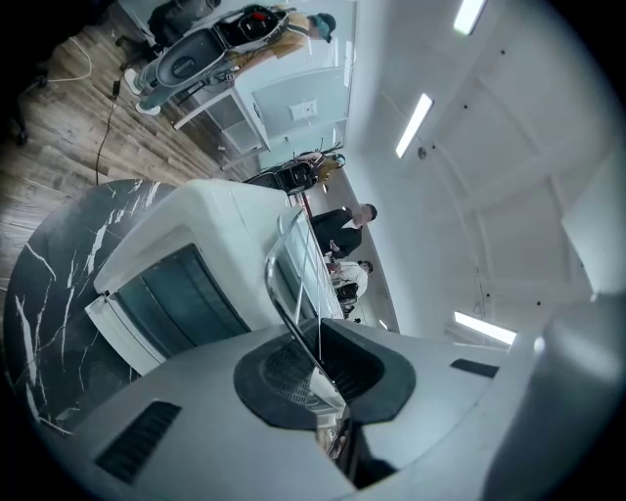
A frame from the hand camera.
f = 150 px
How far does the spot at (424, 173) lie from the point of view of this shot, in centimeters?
Roughly 250.9 centimeters.
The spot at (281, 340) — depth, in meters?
Maybe 0.072 meters.
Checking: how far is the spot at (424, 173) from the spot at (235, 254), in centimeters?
About 372.6 centimeters.
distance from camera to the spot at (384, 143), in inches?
Somewhere near 113.3 inches.
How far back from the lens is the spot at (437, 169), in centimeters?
Maybe 220.4 centimeters.
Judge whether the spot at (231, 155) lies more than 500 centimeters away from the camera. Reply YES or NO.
NO.
